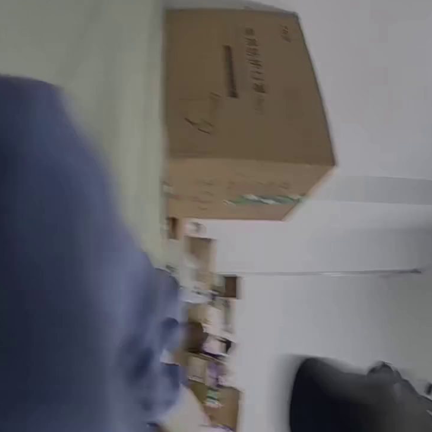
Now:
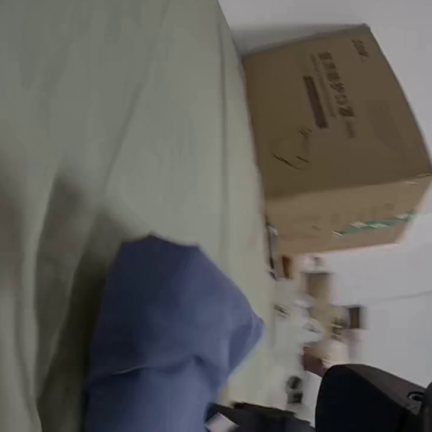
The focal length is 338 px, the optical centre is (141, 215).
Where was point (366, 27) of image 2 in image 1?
[295, 16]
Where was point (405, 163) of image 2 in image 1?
[309, 149]
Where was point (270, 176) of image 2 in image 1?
[173, 134]
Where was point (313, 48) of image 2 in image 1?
[240, 22]
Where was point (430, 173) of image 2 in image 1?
[331, 163]
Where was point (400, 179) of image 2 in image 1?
[301, 162]
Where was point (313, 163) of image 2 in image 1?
[218, 130]
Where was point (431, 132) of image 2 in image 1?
[333, 126]
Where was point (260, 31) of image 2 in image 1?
out of view
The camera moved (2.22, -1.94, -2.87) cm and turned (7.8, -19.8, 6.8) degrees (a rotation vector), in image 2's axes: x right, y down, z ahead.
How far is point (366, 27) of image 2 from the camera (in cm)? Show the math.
Match in image 1: (295, 16)
Lens distortion: too large to triangulate
Estimated depth: about 88.8 cm
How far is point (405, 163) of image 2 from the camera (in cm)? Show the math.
Match in image 1: (309, 149)
Lens distortion: too large to triangulate
Estimated depth: about 70.8 cm
